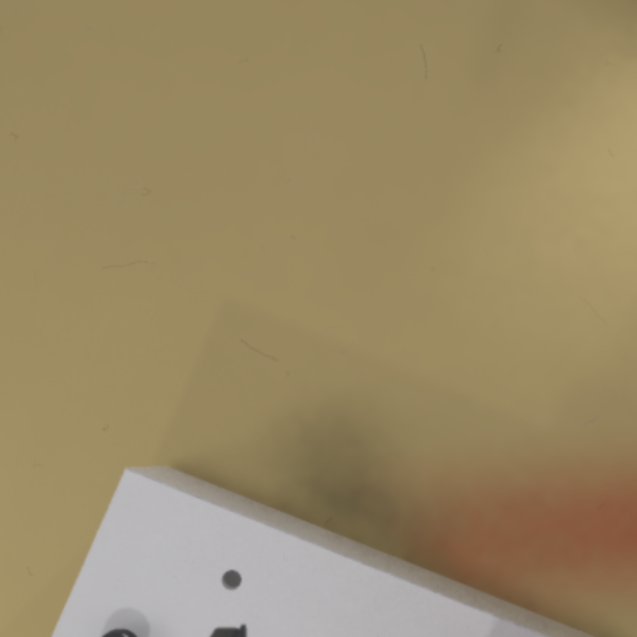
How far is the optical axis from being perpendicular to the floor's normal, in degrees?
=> 80°
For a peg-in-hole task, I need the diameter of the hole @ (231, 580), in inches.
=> 0.2 in
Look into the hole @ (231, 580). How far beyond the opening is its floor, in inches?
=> 0.3 in
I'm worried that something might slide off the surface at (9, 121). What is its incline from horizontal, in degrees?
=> 0°
